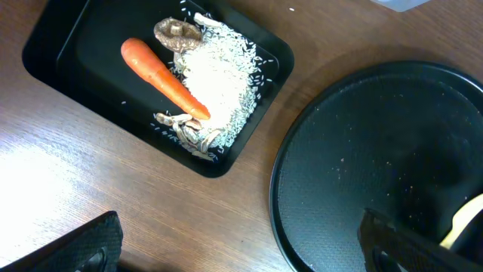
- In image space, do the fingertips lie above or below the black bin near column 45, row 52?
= below
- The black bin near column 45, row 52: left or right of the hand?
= left
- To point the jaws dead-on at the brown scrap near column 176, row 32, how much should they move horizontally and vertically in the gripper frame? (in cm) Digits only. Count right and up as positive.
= -7.9, 5.6
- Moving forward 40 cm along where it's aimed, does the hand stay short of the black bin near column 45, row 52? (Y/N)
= N
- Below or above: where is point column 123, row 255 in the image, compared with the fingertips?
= below
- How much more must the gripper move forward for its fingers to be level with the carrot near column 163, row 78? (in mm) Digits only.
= 226
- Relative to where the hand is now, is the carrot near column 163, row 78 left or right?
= left
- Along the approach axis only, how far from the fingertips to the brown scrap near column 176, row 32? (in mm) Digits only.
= 246
